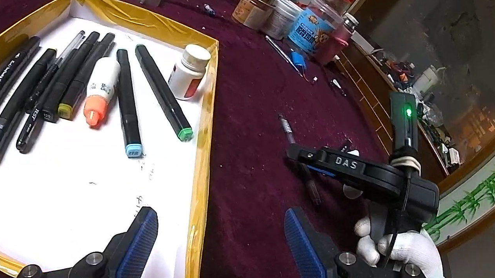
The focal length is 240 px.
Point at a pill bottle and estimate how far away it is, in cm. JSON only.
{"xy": [189, 71], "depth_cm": 22.8}
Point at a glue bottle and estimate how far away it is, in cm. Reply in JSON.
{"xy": [100, 91], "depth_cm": 18.3}
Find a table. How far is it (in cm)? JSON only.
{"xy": [260, 110], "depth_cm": 32.5}
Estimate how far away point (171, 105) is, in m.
0.226
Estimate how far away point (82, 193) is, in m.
0.147
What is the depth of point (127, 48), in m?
0.262
